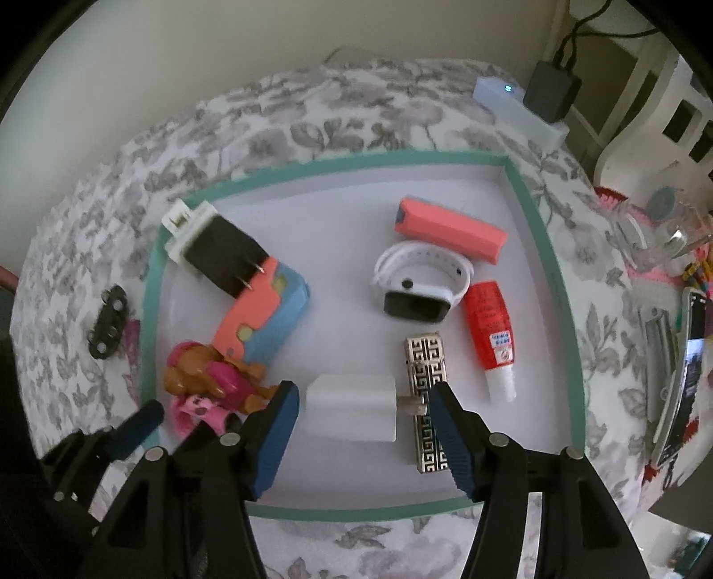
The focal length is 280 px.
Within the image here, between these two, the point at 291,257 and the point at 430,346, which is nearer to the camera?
the point at 430,346

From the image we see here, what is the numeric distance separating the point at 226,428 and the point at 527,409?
187 millimetres

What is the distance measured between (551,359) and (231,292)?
0.727 ft

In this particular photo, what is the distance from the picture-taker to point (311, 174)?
7.44 inches

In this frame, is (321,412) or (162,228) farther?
(162,228)

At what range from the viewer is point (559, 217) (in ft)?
0.613

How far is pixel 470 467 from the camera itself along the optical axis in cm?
6.5

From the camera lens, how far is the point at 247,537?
40 mm

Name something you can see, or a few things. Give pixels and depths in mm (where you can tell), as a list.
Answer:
- coral tube (450, 226): 151 mm
- white charger cube (352, 414): 108 mm
- red tube (490, 325): 148 mm
- white smartwatch (419, 284)
- patterned metal box (425, 369): 148 mm

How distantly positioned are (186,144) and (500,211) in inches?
14.80

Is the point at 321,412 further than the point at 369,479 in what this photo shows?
No

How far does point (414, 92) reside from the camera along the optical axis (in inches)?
9.49

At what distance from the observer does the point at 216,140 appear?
246 mm

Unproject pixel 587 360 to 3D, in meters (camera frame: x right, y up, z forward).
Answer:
(0.172, -0.035, 0.155)

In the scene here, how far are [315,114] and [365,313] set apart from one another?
23.2 centimetres

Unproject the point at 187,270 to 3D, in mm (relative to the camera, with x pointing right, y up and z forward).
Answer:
(-143, 36, 191)

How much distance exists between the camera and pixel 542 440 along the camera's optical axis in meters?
0.143

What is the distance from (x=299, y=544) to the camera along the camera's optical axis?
0.139 m
